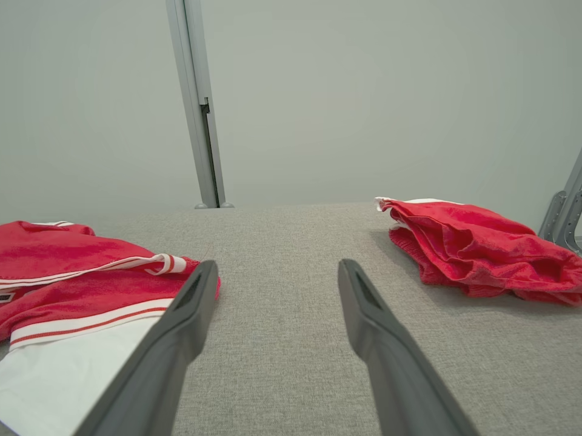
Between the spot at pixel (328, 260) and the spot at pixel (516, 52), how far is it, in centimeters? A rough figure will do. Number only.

76

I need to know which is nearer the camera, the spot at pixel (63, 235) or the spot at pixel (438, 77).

spot at pixel (63, 235)

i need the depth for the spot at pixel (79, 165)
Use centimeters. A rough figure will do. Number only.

75

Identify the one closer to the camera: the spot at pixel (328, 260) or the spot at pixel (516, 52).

spot at pixel (328, 260)

